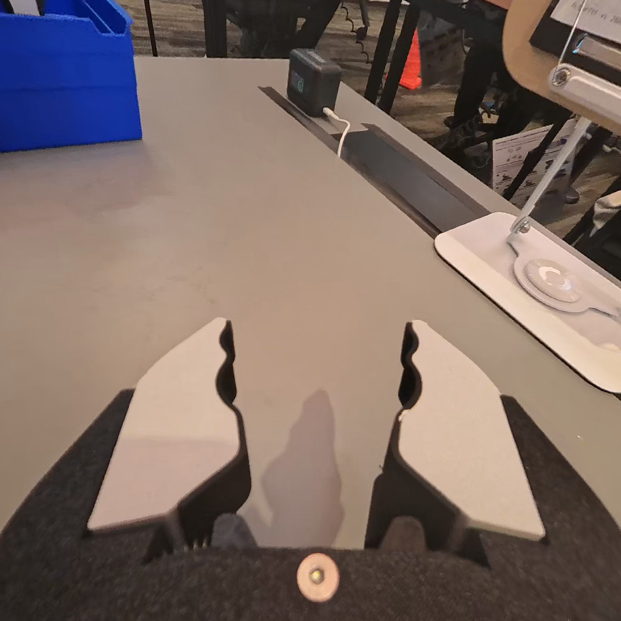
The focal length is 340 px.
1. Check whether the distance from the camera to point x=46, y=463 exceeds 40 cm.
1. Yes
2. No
2
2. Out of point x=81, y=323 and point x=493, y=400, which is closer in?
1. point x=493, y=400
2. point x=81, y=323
1
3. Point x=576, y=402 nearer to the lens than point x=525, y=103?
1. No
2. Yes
2
